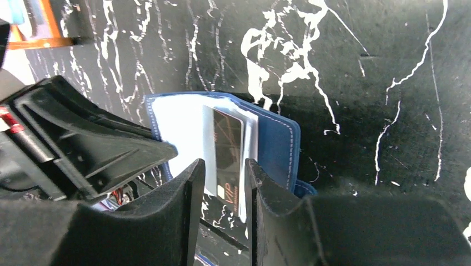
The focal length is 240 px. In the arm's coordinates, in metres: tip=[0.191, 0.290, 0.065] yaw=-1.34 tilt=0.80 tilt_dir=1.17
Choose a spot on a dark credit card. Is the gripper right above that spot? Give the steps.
Dark credit card: at (228, 124)
Where the gripper would land: (268, 135)
Gap right in the image ≈ -0.021 m
Gap up in the image ≈ 0.012 m
Image right, in the arm's axes = (cos(yaw), sin(yaw)) = (cos(-1.34), sin(-1.34)) = (0.229, -0.973)
Image up, in the arm's axes = (-sin(yaw), cos(yaw)) = (0.973, 0.229)
Move = gap right * image right + gap up * image up = -0.021 * (0.229, -0.973) + 0.012 * (0.973, 0.229) = (0.007, 0.023) m
Target = tip + move = (0.191, 0.290) + (0.007, 0.023) = (0.198, 0.313) m
Length of the move = sqrt(0.007^2 + 0.023^2) = 0.024 m
Lined up (within 0.02 m)? 0.024 >= 0.02, so no
